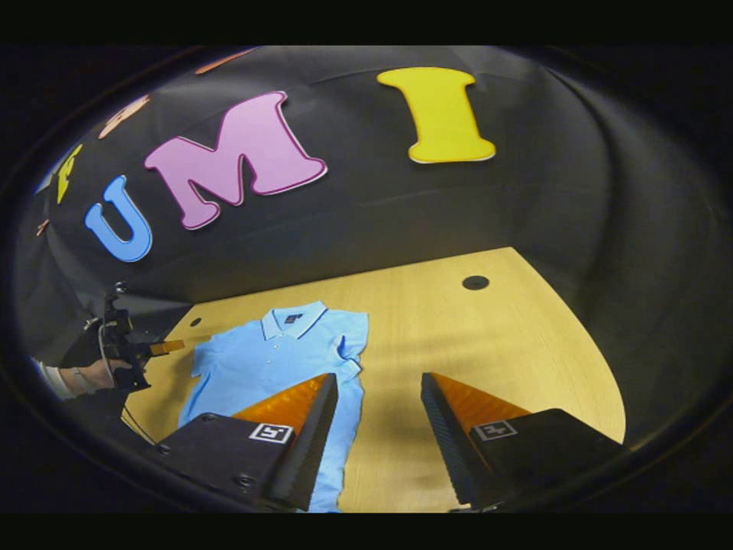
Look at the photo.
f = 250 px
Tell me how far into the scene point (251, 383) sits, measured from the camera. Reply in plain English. From the viewpoint of this photo, point (251, 383) is 40.2 cm away.
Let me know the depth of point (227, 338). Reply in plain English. The distance between the lens and point (227, 338) is 55.2 cm.
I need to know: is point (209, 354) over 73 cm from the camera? No.
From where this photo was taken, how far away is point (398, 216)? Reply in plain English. From the viewpoint of this photo, point (398, 216) is 49.6 cm away.
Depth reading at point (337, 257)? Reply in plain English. Point (337, 257) has a depth from the camera of 58.9 cm.
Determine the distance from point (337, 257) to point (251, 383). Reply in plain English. Point (337, 257) and point (251, 383) are 38.1 cm apart.
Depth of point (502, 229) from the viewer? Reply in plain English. Point (502, 229) lies at roughly 50.2 cm from the camera.
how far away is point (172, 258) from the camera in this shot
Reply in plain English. The photo places point (172, 258) at a depth of 54.0 cm.
